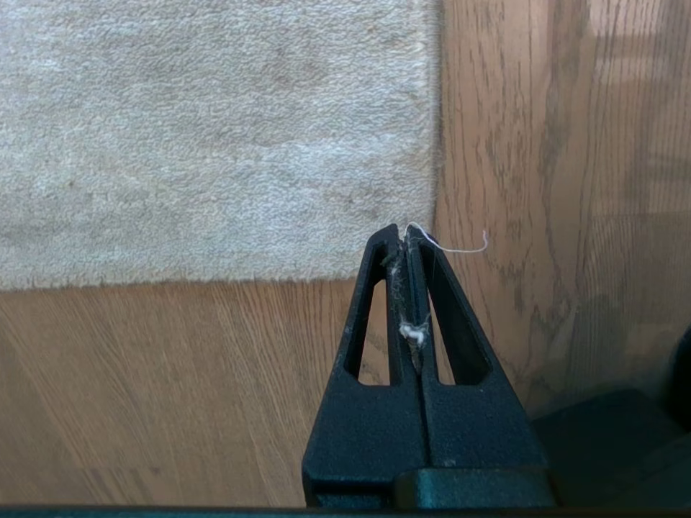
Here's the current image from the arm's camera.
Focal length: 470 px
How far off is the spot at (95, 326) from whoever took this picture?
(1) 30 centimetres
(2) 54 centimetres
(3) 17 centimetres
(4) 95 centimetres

2

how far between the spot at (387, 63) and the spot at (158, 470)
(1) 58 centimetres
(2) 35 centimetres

1

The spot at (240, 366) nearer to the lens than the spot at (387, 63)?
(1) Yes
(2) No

2

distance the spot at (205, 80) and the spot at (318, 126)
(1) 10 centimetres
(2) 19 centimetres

1

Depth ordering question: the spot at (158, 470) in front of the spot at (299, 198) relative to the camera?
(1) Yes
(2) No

2

